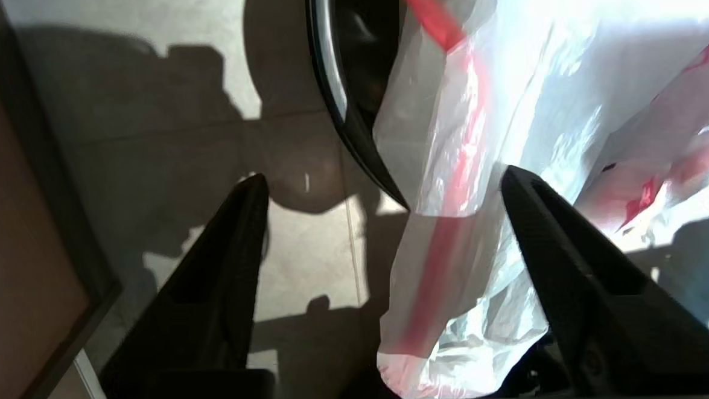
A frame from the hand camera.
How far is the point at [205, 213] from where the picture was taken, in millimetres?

The depth is 488 mm.

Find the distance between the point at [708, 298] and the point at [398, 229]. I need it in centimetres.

That's roughly 51.3 cm.

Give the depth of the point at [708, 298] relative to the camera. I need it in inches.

About 24.3 in.

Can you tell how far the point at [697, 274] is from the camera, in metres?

About 0.604 m from the camera.

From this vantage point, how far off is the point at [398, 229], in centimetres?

Looks like 55.4 cm.

